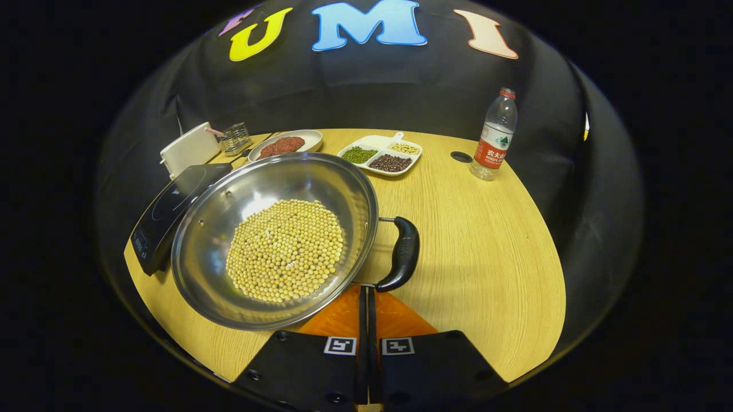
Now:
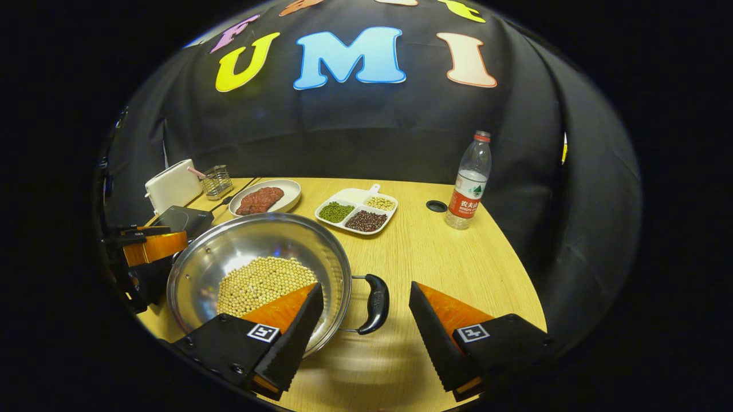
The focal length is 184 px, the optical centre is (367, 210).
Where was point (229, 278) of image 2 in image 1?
[247, 223]
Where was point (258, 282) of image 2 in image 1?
[276, 227]
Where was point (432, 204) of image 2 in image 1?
[456, 155]
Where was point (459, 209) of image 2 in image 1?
[485, 158]
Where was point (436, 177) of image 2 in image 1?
[460, 132]
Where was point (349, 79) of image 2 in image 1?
[369, 40]
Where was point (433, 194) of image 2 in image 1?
[457, 146]
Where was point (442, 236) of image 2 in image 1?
[468, 184]
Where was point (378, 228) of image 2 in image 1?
[403, 169]
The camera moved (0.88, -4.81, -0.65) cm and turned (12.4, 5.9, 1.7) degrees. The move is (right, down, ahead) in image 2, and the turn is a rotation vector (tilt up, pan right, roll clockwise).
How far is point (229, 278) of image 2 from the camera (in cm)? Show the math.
Match in image 1: (247, 223)
Lens distortion: too large to triangulate
Estimated depth ≈ 21.5 cm
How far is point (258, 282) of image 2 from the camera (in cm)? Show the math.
Match in image 1: (276, 227)
Lens distortion: too large to triangulate
Estimated depth ≈ 22.1 cm
